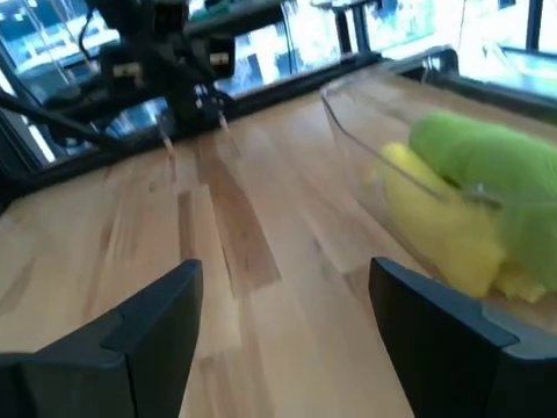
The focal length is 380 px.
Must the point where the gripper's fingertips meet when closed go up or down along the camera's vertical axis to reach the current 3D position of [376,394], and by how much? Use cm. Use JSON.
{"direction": "down", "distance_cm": 8.6}

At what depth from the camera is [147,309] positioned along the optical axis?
2.82 inches

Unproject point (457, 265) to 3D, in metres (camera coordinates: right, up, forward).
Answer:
(0.117, -0.037, 0.254)

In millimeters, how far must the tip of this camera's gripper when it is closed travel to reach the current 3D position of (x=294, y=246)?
232

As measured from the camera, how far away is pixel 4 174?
0.619 metres

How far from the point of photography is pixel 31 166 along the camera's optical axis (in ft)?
2.250

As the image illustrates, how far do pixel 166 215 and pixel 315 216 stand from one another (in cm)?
18.8

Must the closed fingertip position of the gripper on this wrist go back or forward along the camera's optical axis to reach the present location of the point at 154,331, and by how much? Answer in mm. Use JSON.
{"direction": "back", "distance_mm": 42}

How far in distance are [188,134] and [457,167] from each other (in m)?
0.509

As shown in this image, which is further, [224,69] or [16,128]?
[16,128]

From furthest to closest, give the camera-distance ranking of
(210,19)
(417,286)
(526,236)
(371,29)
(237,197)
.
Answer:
(371,29), (210,19), (237,197), (526,236), (417,286)

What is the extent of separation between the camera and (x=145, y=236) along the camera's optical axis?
41.8 cm

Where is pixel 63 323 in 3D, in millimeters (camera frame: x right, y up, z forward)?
(-197, -104, 328)

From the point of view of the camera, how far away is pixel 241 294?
306mm

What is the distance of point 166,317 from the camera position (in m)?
0.073

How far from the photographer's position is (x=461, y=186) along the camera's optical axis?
0.263 meters

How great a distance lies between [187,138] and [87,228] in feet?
0.842

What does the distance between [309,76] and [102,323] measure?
2.467 ft

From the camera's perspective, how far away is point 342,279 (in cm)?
29.4

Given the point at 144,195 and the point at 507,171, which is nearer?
the point at 507,171

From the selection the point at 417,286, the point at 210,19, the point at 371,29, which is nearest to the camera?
the point at 417,286

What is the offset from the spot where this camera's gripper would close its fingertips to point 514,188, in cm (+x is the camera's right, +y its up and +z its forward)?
(12.1, 3.0, 9.6)

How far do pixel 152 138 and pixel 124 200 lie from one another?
194 millimetres

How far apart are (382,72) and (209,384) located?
585 millimetres

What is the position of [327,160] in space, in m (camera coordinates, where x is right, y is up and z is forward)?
(0.058, 0.058, 0.458)

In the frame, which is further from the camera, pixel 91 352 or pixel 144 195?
pixel 144 195

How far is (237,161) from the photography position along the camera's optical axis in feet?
1.729
